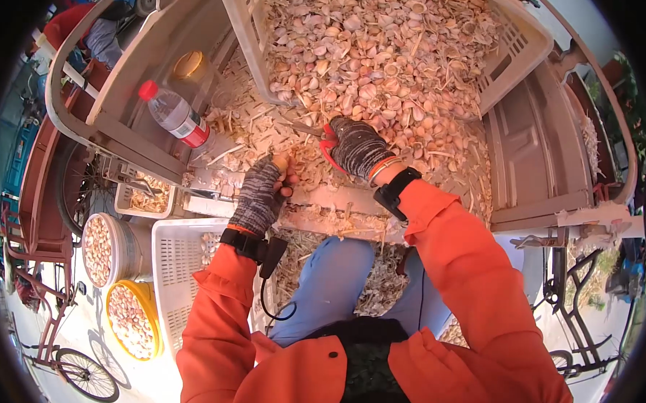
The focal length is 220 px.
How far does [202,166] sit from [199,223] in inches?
8.75

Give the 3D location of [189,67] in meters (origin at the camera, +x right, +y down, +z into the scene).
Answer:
(-0.244, -0.249, 0.300)

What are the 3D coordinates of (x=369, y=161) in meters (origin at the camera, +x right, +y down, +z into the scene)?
(0.067, -0.059, 0.316)

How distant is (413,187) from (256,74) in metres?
0.339

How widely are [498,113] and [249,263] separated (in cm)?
68.2

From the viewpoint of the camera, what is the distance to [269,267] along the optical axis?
0.336 meters

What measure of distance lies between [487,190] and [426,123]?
22.7 cm

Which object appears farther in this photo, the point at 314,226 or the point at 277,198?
the point at 314,226

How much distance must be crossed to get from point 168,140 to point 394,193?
449 mm

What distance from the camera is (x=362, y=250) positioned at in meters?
0.455

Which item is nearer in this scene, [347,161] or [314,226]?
[347,161]

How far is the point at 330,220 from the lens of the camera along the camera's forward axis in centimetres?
43.0

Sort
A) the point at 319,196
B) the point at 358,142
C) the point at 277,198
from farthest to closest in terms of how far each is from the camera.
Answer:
the point at 319,196, the point at 277,198, the point at 358,142

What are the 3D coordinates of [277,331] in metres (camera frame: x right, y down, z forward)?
(-0.101, 0.288, 0.427)

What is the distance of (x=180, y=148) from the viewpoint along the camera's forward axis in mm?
419

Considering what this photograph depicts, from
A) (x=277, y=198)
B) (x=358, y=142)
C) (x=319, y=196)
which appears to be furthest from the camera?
(x=319, y=196)

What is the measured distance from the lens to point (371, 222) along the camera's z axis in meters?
0.424

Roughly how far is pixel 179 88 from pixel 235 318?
1.615ft

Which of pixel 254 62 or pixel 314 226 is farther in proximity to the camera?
pixel 314 226

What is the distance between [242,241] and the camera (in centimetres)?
29.8

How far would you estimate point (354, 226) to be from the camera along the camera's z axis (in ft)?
1.401

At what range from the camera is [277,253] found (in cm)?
34.2

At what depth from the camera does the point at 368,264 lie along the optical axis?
0.468 meters
